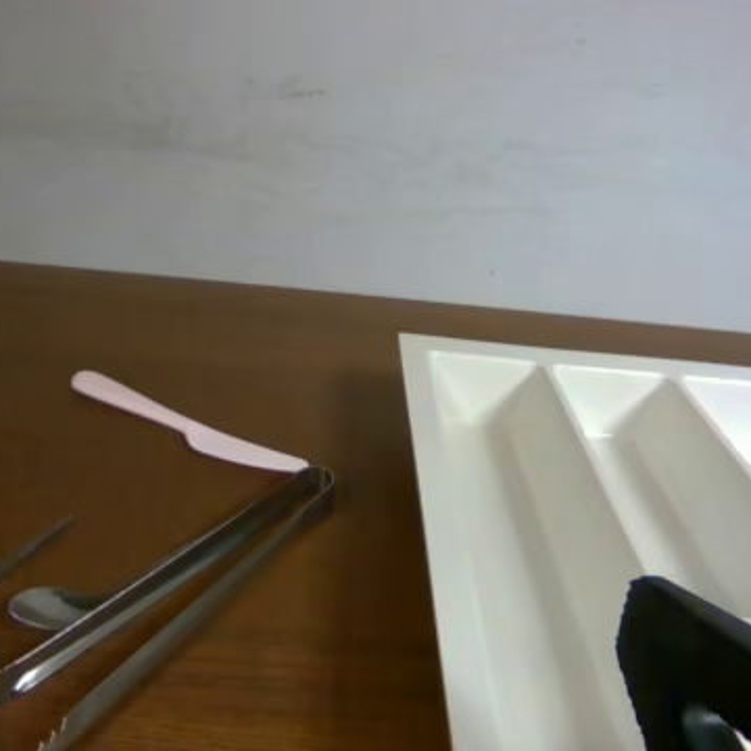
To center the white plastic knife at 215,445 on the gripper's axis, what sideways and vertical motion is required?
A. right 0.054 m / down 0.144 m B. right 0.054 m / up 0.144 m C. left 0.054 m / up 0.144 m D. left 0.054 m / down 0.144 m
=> D
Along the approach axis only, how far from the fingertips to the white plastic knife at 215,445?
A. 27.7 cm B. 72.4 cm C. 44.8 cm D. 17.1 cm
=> A
